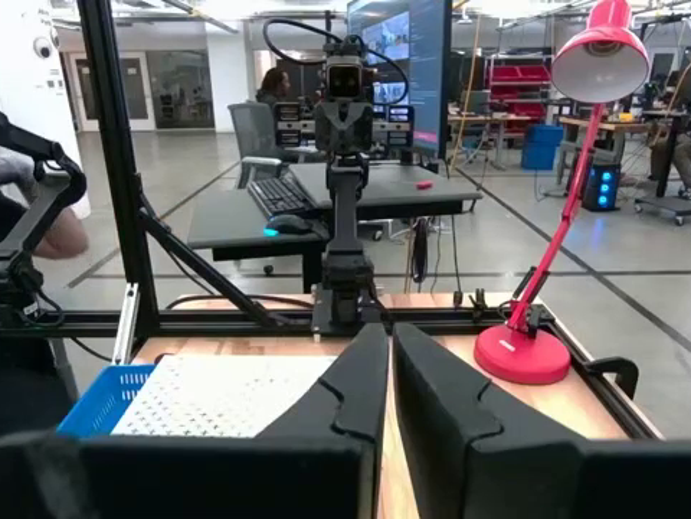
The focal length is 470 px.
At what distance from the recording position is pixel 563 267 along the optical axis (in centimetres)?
343.0

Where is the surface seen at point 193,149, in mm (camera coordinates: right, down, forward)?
(-1718, -1243, 5274)

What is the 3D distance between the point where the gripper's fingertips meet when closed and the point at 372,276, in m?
0.71

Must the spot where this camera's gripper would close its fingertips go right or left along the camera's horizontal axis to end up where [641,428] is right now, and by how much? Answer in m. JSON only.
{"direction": "right", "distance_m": 0.370}

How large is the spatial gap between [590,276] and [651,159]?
243.8 cm

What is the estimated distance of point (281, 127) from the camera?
2.092ft

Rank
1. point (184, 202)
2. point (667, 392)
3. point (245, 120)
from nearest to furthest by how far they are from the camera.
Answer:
1. point (667, 392)
2. point (245, 120)
3. point (184, 202)

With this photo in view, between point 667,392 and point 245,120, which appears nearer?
point 667,392

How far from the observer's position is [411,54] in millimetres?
1118

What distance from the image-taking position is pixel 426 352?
0.09 metres

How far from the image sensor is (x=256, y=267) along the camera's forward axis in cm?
326.2

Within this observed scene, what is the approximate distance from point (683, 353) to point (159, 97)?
5.45 m

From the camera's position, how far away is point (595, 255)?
3.63m

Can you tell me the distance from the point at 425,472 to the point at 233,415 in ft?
1.30

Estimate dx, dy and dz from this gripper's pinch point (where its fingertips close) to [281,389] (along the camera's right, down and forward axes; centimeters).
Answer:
(-7.6, 11.4, 37.0)

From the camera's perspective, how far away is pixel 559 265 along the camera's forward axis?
3461mm

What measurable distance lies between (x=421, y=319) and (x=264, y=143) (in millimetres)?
2386

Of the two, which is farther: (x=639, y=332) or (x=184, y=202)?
(x=184, y=202)

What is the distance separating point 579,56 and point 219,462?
2.621 feet

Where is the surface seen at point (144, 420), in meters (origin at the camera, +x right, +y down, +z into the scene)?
(-0.188, 0.150, 0.433)

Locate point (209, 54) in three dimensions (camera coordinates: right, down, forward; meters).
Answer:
(-1.528, -2.298, 5.228)

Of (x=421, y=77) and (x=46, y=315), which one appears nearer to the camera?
(x=46, y=315)

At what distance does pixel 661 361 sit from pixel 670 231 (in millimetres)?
2392

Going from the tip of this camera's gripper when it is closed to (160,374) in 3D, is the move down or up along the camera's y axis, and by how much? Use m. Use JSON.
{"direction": "down", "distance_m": 0.105}

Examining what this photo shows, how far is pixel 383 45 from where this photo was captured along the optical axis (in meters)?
1.27

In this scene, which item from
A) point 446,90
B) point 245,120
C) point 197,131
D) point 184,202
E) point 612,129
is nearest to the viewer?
point 446,90

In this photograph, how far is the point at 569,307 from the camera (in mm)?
2861
